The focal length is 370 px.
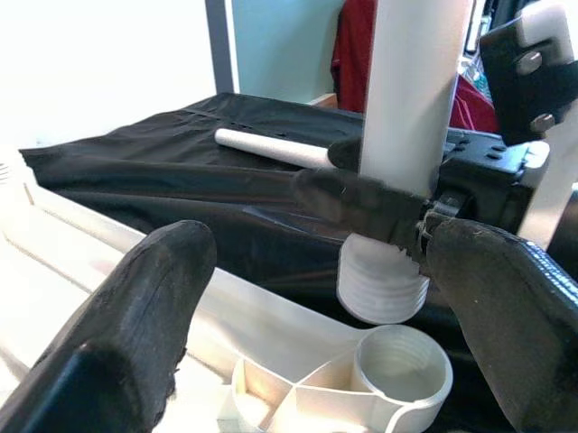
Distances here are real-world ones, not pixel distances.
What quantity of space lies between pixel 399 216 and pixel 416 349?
9.2cm

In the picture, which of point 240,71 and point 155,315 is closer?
point 155,315

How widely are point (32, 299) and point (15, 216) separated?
0.428 ft

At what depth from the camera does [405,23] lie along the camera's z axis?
0.131 metres

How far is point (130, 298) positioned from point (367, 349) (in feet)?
0.551

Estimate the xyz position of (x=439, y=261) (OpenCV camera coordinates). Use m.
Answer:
(0.037, 0.011, 0.091)

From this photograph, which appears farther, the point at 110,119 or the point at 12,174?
the point at 110,119

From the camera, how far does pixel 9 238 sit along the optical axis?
35.5cm

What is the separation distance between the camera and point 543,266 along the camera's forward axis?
0.067 metres

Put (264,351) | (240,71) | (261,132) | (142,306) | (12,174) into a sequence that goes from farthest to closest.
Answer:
(240,71) → (261,132) → (12,174) → (264,351) → (142,306)

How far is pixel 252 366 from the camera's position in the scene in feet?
0.687

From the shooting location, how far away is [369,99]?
15.6cm

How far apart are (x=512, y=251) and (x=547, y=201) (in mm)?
81

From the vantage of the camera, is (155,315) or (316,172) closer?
(155,315)

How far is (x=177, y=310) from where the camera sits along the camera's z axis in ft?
0.241

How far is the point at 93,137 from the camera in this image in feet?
2.033

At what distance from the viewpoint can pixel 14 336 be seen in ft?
0.842

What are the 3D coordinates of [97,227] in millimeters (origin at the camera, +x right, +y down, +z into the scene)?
(-180, 9, 339)

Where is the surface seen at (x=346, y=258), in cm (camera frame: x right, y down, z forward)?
(3.0, 2.3, 20.4)

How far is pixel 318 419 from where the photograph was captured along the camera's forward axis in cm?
19.0

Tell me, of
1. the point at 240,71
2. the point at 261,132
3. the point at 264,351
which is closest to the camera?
the point at 264,351

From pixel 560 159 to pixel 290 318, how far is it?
170 millimetres
